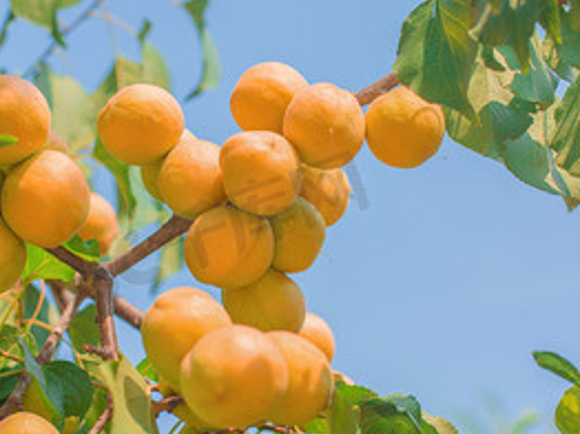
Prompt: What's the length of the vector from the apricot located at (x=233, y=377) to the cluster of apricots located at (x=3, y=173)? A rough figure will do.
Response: 212 mm.

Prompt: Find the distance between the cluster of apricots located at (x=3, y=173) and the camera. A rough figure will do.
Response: 752 mm.

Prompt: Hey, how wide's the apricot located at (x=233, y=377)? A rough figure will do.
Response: 45 mm.

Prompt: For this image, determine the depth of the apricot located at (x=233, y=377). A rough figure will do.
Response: 603 mm.

